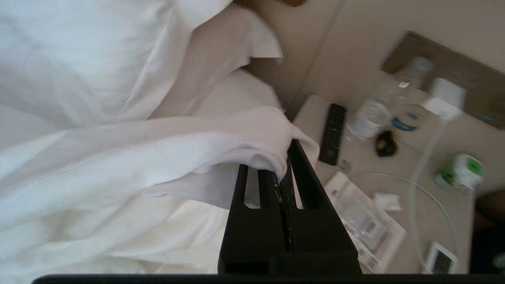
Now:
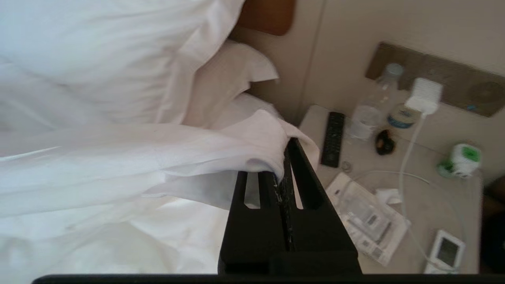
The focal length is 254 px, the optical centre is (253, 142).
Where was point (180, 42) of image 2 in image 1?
out of view
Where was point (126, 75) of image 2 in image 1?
[101, 18]
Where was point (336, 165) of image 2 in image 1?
[334, 163]
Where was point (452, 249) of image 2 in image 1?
[445, 264]
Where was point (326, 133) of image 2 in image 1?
[325, 126]
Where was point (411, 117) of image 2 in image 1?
[418, 120]
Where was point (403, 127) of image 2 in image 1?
[406, 130]
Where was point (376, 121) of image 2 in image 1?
[383, 120]
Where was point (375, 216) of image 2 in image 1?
[372, 223]
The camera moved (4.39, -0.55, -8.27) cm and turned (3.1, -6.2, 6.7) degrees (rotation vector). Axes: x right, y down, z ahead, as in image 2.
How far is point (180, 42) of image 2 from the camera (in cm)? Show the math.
Match in image 1: out of view, so can't triangulate
Estimated depth ≈ 43.2 cm
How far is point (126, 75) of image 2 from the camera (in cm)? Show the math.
Match in image 1: (101, 18)
Lens distortion: small
Without the rotation = (101, 18) rotated by (-3.1, 6.2, -6.7) degrees = (128, 56)
Parallax in y = 56 - 75 = -19 px
Pixels from centre = 56 - 142 = -86 px
Depth = (focal length × move down - pixels from centre × move ahead) / parallax = (254 × (-0.55) - (-86) × (-8.27)) / (-19) = (-139.7 - 711.22) / (-19) = -850.92 / (-19) = 44.8 cm
